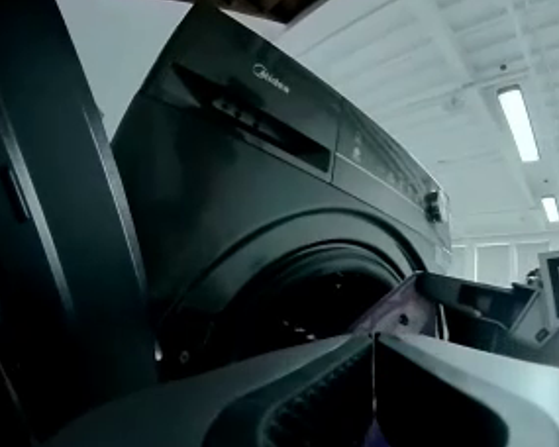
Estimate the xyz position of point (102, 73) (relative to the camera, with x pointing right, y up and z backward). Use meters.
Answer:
(-0.942, 0.723, -1.388)

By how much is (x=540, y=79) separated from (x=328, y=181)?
2.759m

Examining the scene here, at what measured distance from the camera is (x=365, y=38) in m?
2.027

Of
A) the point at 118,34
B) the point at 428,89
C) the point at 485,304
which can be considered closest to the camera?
the point at 485,304

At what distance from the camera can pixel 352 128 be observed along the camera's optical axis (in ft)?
1.184

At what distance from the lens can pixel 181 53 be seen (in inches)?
9.81

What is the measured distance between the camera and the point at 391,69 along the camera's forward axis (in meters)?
2.261

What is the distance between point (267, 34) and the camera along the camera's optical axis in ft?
6.552

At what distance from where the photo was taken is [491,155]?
9.594 feet

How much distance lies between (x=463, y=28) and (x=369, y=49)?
79.4cm

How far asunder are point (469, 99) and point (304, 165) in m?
2.426

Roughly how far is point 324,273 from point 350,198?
0.302 feet

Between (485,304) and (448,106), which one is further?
(448,106)

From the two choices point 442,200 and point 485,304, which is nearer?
point 485,304

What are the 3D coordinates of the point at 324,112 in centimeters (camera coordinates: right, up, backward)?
(4.9, 13.1, -33.4)

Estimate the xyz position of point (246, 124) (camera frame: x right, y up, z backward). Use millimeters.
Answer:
(-34, 92, -277)

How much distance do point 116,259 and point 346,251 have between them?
25.9 centimetres

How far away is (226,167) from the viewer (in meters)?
0.262

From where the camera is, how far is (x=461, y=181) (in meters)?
3.747

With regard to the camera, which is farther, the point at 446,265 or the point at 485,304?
the point at 446,265

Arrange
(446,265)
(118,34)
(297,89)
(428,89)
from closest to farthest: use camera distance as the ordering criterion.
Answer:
(297,89)
(446,265)
(118,34)
(428,89)

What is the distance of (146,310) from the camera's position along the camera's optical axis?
0.156m

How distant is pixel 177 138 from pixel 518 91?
2.374 m
